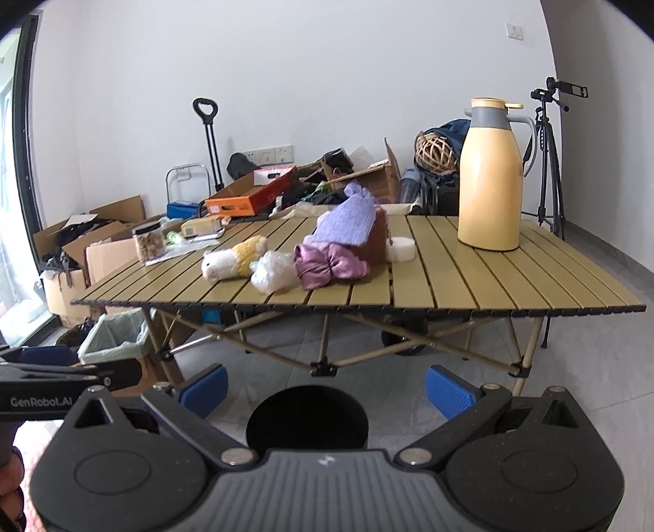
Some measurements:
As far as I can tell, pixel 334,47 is 1085 mm from the camera.
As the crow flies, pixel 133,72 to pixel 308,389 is 2003 mm.
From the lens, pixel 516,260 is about 508 mm away.
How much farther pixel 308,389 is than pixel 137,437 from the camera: 534 mm.
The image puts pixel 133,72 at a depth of 1172 mm.
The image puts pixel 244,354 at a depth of 1149 mm.
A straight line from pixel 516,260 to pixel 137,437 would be 618 mm long.
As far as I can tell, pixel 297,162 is 1381 mm from the camera.
